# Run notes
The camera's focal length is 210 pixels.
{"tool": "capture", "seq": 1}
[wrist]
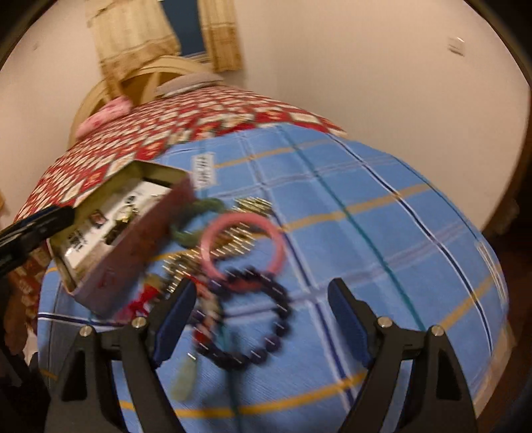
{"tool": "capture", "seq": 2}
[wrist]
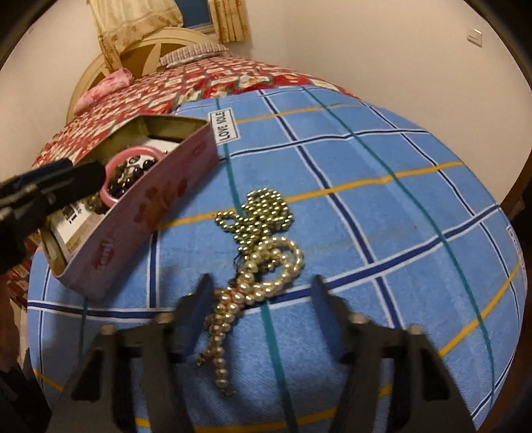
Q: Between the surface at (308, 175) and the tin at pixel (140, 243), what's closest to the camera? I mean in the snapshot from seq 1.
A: the tin at pixel (140, 243)
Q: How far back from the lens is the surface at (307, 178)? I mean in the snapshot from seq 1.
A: 26.3 cm
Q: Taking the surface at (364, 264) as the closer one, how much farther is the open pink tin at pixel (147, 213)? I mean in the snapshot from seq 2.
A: 2.4 cm
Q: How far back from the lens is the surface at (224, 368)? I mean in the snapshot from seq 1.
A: 12.3 cm
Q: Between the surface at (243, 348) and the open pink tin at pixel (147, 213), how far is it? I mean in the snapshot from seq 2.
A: 12.4 cm
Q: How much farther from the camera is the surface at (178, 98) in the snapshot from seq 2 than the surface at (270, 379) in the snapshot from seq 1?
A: 26.1 cm
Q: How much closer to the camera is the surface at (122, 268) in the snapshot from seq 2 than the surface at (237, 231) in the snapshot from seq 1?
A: 6.6 cm
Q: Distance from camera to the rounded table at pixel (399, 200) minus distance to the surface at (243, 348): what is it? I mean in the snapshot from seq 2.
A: 4.7 cm
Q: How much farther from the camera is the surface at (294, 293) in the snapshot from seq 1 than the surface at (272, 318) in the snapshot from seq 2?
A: 4.8 cm
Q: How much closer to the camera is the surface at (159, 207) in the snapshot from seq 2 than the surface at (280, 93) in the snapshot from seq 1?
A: 189.2 cm
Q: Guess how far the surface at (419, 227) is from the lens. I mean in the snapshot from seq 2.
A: 13.2 cm
